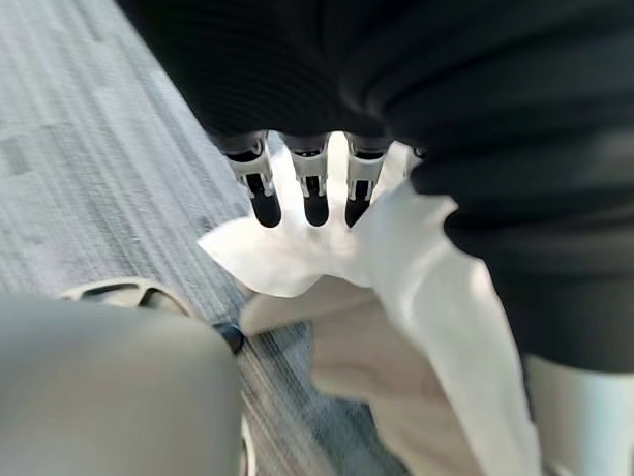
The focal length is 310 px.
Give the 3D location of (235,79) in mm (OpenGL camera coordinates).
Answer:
(-19, 37, -75)

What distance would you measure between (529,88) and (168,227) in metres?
0.629

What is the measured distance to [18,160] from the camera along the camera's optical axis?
0.573 m

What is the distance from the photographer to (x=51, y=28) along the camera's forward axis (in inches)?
25.54

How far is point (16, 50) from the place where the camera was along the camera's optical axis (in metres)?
0.625

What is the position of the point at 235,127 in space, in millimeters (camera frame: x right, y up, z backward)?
(-24, 32, -93)

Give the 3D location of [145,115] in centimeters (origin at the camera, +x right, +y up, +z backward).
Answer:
(-33.8, 24.1, -63.9)

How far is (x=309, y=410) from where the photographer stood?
60.3 cm

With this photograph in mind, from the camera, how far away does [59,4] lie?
666 millimetres

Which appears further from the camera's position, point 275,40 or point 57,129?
point 57,129

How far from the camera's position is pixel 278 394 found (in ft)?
1.962

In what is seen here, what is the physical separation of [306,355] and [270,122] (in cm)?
59.9

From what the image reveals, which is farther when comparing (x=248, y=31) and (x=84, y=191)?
(x=84, y=191)

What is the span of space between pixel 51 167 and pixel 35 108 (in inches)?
4.91

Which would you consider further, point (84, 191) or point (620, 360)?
point (84, 191)

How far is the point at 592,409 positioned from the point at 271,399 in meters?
0.614

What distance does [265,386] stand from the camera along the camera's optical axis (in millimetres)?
597

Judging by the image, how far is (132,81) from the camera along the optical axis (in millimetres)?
653

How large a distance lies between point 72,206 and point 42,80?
26.7 cm

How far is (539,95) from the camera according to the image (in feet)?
0.153

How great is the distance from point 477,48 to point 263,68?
0.045 m
